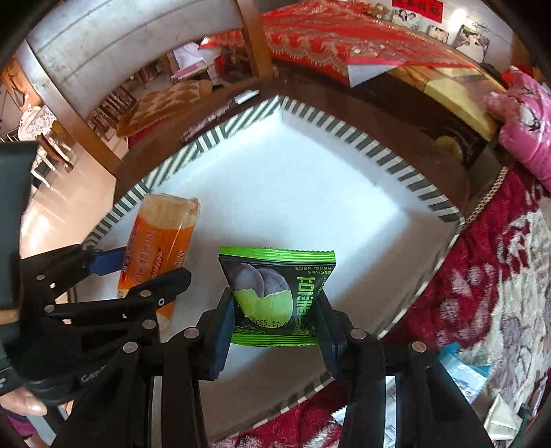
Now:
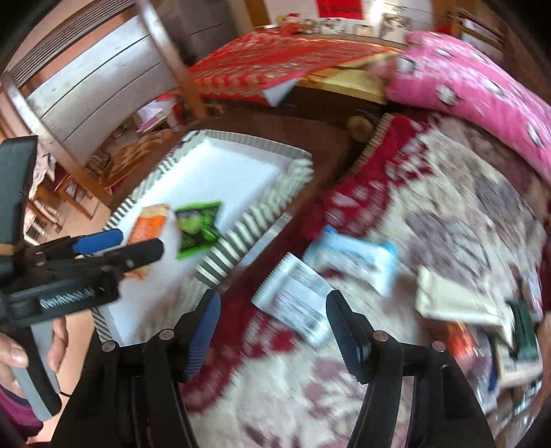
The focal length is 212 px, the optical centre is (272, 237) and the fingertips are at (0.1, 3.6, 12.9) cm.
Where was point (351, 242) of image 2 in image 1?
[462, 365]
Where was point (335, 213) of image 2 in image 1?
[452, 305]
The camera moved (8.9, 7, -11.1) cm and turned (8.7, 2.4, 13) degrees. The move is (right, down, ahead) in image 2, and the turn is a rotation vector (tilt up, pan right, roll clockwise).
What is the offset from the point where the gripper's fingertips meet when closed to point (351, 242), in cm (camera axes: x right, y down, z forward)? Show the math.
In image 1: (462, 365)
Lens distortion: too large to triangulate
Depth by eye ≈ 18.3 cm
Right of the camera ≈ 7.2 cm
Down from the camera ≈ 0.4 cm
Offset = (right, down, depth) − fingertips = (7.2, 0.4, 18.3) − (0.1, 3.6, 12.9) = (7.1, -3.2, 5.4) cm
Would closing now pinch that exact spot? no
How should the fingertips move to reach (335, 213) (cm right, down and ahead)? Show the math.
In image 1: (452, 305)
Lens distortion: too large to triangulate
Depth by eye ≈ 23.8 cm
Right of the camera ≈ 7.4 cm
Down from the camera ≈ -2.8 cm
Offset = (right, down, depth) − fingertips = (7.4, -2.8, 23.8) − (0.1, 3.6, 12.9) = (7.3, -6.4, 10.9) cm
Would closing now pinch that exact spot? no
